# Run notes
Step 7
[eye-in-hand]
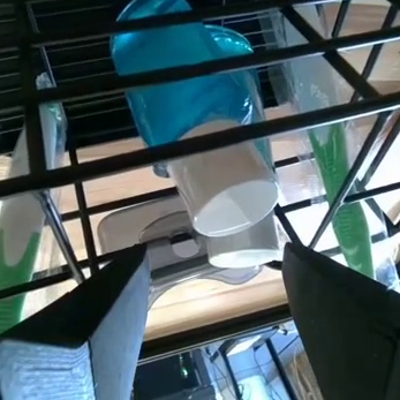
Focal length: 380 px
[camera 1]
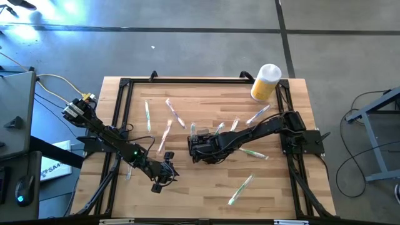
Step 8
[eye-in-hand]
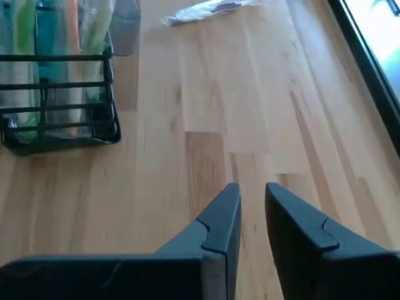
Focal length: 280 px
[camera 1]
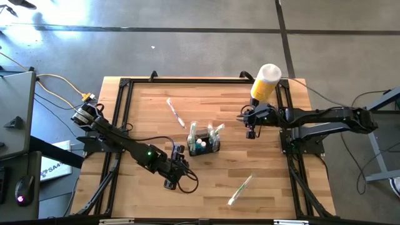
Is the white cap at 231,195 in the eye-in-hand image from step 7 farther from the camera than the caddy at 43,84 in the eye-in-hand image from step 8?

No

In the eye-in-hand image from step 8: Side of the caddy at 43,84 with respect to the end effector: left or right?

Left

